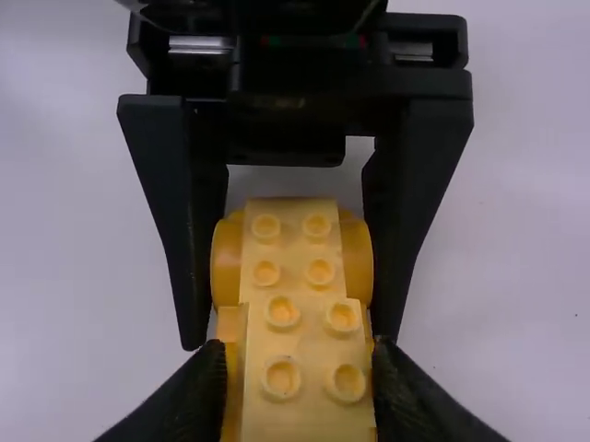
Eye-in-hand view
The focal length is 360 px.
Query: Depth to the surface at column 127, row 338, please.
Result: Approximately 0.138 m.
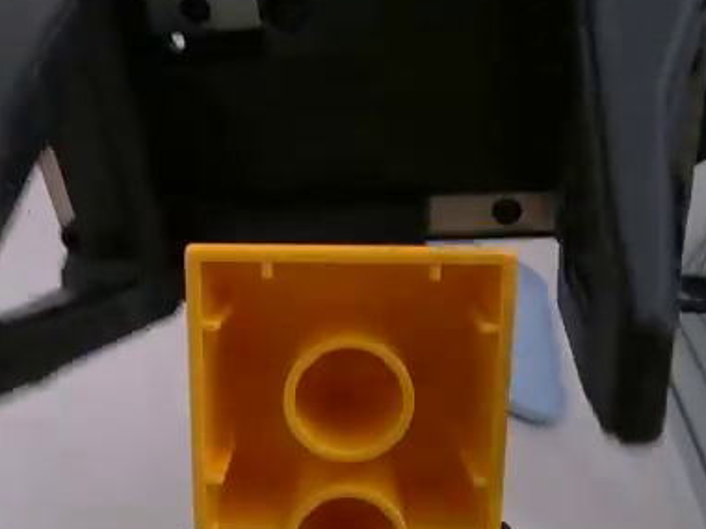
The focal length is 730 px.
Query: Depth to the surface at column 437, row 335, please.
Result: Approximately 0.079 m.
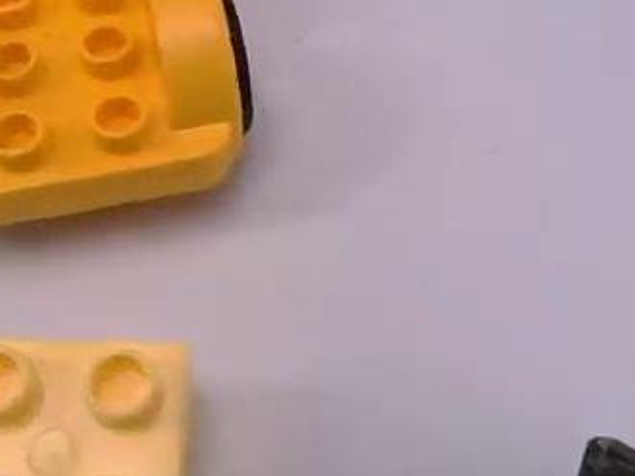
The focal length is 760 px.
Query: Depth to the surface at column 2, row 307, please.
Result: Approximately 0.123 m.
